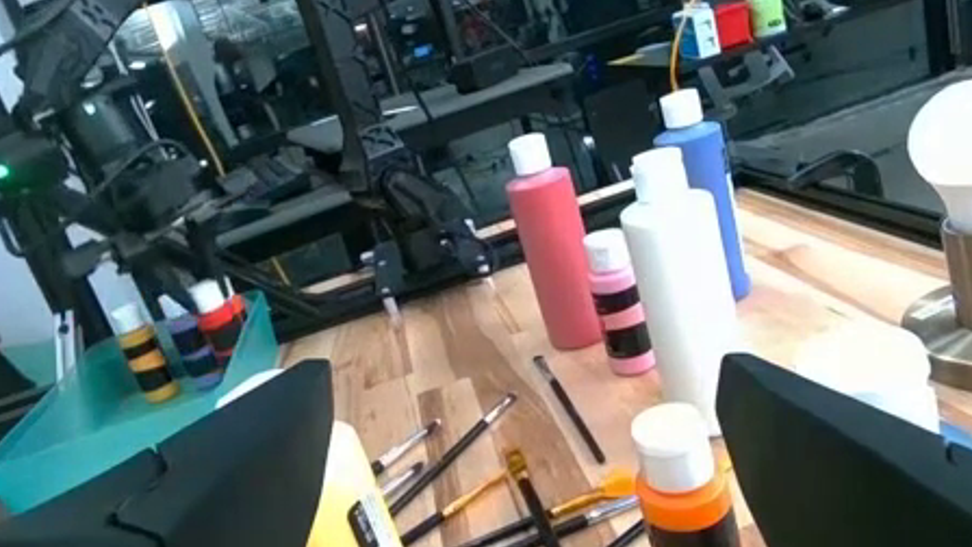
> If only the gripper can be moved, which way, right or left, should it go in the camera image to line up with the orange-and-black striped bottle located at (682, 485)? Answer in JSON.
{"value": "right"}
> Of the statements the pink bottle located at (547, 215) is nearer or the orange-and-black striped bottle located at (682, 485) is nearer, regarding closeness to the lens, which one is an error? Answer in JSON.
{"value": "the pink bottle is nearer"}
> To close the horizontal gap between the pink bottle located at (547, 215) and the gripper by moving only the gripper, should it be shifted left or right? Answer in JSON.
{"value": "right"}
